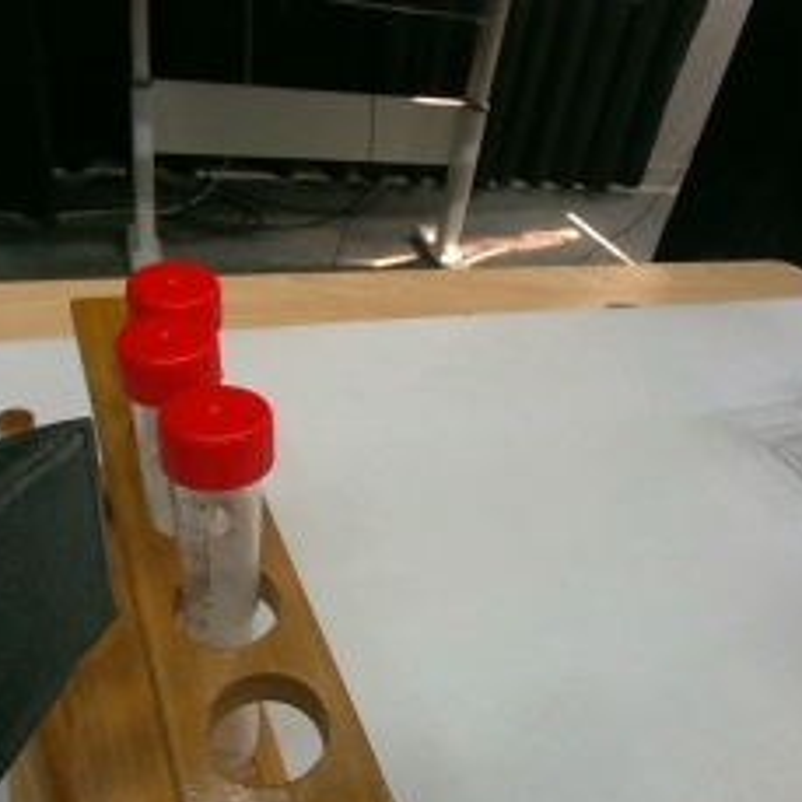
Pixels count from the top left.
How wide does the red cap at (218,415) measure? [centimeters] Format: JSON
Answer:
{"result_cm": 1.9}
